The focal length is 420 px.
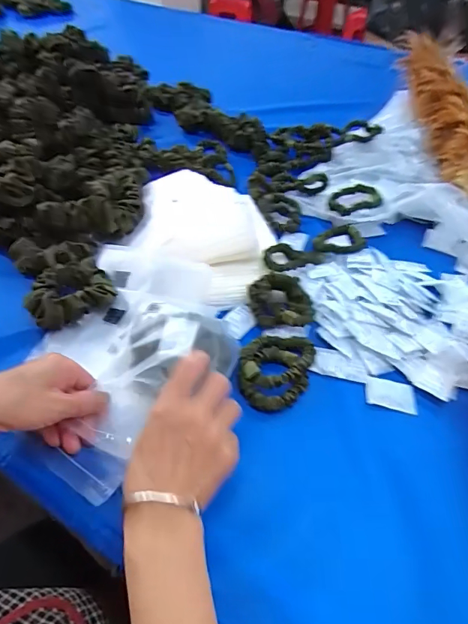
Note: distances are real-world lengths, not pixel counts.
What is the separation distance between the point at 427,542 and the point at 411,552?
0.054 feet

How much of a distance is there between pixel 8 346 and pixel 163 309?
0.177 m

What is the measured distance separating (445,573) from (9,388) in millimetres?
374

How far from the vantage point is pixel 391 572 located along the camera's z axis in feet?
1.115

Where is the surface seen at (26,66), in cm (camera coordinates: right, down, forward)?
(-41.0, -48.6, 83.8)

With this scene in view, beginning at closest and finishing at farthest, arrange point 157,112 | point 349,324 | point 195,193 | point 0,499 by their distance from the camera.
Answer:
point 349,324
point 195,193
point 157,112
point 0,499

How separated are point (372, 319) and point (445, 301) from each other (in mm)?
128

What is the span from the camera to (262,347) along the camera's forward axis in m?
0.444

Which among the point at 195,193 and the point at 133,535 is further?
the point at 195,193

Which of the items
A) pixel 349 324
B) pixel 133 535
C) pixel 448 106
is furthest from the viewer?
pixel 448 106

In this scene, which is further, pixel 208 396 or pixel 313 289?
pixel 313 289

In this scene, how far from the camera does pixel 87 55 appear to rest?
0.887 meters

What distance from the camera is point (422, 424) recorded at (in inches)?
16.12

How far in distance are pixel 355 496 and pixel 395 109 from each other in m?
0.857

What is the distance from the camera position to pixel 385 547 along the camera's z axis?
352 mm

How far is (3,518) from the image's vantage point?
1.072m

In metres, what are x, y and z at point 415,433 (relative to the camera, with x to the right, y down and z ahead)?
(0.173, 0.117, 0.405)

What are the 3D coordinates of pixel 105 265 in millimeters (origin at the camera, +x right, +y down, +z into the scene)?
(-158, -57, 519)

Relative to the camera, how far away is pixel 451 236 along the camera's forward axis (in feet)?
2.045

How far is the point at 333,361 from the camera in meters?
0.444

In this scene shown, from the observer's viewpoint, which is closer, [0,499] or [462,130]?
[462,130]

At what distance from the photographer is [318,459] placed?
391 mm

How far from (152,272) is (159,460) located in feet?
0.821
